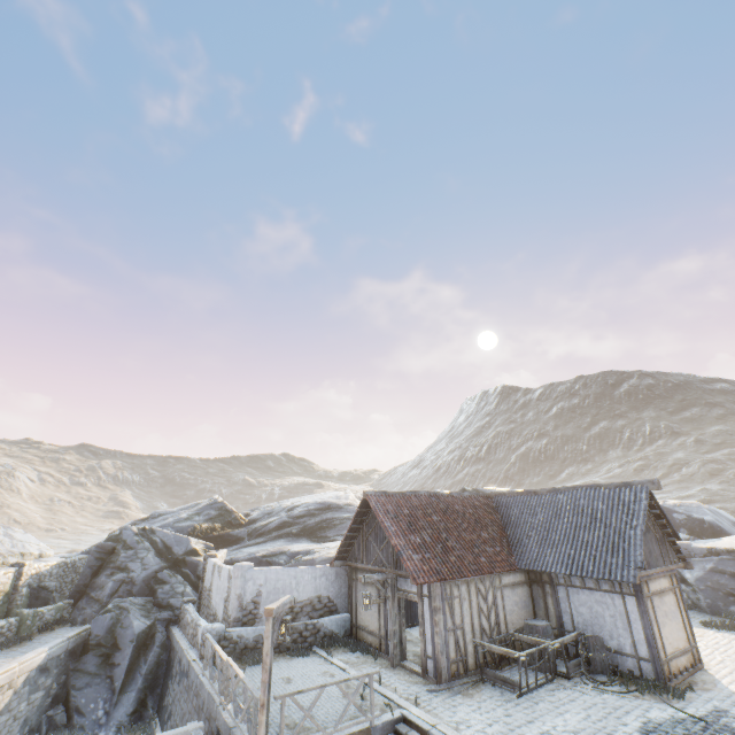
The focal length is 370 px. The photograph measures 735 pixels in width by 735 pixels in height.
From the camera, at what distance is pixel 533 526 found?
15992 millimetres

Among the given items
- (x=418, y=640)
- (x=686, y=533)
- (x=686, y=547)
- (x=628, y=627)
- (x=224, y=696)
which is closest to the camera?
(x=224, y=696)

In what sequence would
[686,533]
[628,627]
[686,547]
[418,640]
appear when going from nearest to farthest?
[628,627]
[418,640]
[686,547]
[686,533]

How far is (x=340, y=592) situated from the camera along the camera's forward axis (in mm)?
16891

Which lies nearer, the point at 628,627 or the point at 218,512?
the point at 628,627

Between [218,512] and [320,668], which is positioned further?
[218,512]

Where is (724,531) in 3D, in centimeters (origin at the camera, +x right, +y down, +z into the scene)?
(2608, 1197, 2688)

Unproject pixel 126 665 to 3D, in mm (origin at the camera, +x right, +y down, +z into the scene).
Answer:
(-11109, 13761, 16969)

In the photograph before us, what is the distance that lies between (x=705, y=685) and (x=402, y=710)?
31.5 ft

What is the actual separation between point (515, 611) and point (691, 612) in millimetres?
12814

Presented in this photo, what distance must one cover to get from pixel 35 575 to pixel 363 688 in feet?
62.1

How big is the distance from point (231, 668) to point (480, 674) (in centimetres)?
782

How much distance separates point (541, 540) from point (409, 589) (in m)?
5.93

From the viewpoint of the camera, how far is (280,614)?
31.9 ft

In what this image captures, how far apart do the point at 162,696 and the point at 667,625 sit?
2060 cm

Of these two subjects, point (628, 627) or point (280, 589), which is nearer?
point (628, 627)

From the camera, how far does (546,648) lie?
41.2 ft

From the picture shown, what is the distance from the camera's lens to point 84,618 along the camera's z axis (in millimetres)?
19312

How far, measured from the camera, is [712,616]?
18.6 meters

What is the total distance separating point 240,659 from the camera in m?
14.2

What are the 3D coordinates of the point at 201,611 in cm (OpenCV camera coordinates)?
(-859, 1264, 1903)

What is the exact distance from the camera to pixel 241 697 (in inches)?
441

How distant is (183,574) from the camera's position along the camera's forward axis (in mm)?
21656
